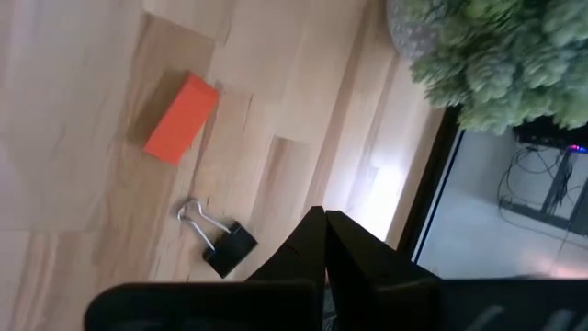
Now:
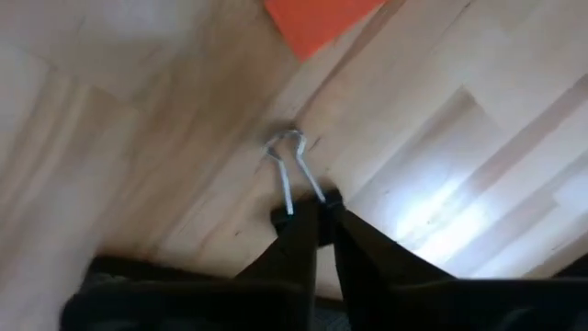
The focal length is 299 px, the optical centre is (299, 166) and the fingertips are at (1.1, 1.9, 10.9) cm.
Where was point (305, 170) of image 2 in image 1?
[210, 220]
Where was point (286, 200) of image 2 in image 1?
[207, 243]
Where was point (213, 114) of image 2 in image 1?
[140, 213]
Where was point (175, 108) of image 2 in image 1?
[116, 219]
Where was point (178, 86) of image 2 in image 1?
[113, 207]
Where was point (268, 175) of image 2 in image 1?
[189, 232]
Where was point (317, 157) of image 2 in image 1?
[213, 209]
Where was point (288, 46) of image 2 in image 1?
[165, 161]
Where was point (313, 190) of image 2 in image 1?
[222, 229]
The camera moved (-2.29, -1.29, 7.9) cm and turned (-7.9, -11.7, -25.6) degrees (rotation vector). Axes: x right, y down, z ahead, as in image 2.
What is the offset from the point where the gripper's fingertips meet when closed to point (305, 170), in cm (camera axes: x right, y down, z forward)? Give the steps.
Match in image 1: (210, 220)
Lens distortion: small
Corrected for the turn = (210, 220) rotated by (7.9, 11.7, 25.6) degrees = (267, 150)
Shift in x = 267 - 305 = -38 px
Pixels from centre = 267 - 299 = -32 px
Depth = (focal length * move right - pixels from centre * move ahead) / shift = (299 * (-2.29) - (-32) * 7.9) / (-38) = (-684.71 - (-252.8)) / (-38) = -431.91 / (-38) = 11.4 cm
Right of the camera = (x - centre x) * depth / focal length = (305 - 299) * 11.4 / 299 = 0.2 cm
Down from the camera = (y - centre y) * depth / focal length = (170 - 166) * 11.4 / 299 = 0.2 cm
From the fingertips = (right, down, depth) - fingertips = (0.2, 0.2, 11.4) - (1.1, 1.9, 10.9) = (-0.9, -1.7, 0.5) cm
Would closing now pinch that exact spot? maybe
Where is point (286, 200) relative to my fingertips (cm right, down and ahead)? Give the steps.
Match in image 1: (207, 243)
Lens distortion: small
Corrected for the turn = (207, 243) rotated by (7.9, 11.7, 25.6) degrees = (256, 168)
Shift in y = 168 - 200 = -32 px
Pixels from centre = 168 - 166 = 2 px
Depth = (focal length * move down - pixels from centre * move ahead) / shift = (299 * (-1.29) - 2 * 7.9) / (-32) = (-385.71 - 15.8) / (-32) = -401.51 / (-32) = 12.5 cm
Right of the camera = (x - centre x) * depth / focal length = (286 - 299) * 12.5 / 299 = -0.5 cm
Down from the camera = (y - centre y) * depth / focal length = (200 - 166) * 12.5 / 299 = 1.4 cm
From the fingertips = (right, down, depth) - fingertips = (-0.5, 1.4, 12.5) - (1.1, 1.9, 10.9) = (-1.6, -0.5, 1.6) cm
Would closing now pinch that exact spot? no
